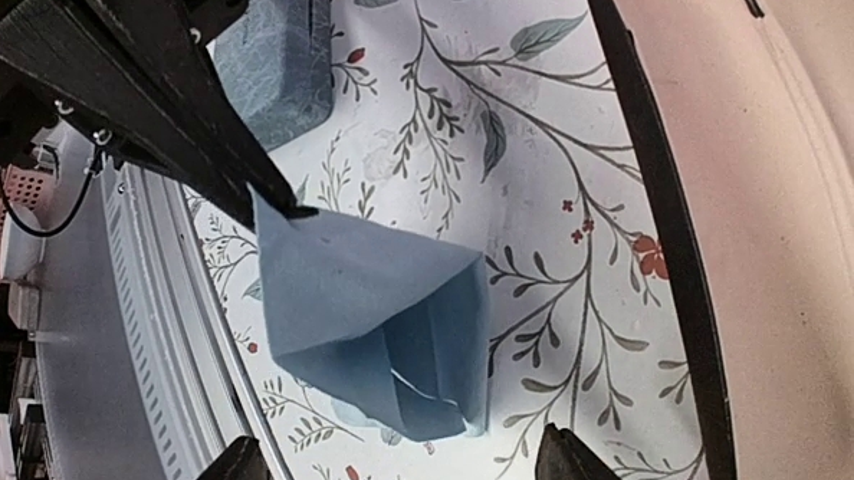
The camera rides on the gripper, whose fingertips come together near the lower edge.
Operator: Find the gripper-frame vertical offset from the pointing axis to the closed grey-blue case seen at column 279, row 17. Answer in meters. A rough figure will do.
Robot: Shift 0.08 meters up.
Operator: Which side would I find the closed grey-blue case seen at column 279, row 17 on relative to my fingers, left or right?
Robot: Confirmed: left.
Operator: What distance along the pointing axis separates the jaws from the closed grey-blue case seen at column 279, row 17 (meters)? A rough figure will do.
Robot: I'd say 0.17 meters.
